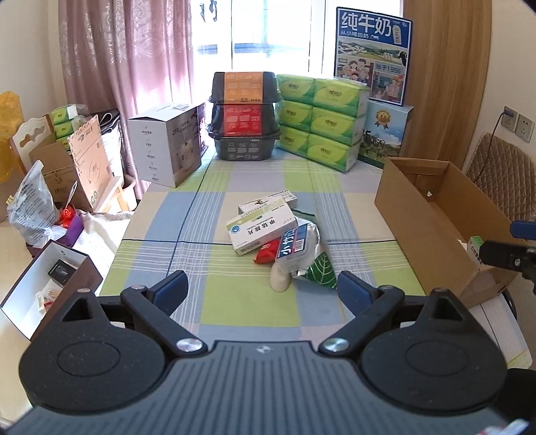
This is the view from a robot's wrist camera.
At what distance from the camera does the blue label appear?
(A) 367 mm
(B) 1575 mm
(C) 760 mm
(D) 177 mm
A
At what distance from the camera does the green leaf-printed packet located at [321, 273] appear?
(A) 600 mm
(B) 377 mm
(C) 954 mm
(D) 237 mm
B
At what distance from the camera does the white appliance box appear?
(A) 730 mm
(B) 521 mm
B
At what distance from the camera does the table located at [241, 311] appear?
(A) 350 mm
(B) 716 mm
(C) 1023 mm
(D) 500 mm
A
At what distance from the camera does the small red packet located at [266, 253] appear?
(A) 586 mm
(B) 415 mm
B
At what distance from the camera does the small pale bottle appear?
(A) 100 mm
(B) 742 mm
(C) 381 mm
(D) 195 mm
C
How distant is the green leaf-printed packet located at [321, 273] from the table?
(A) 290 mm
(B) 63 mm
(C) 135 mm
C
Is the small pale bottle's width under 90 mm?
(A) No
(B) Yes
B
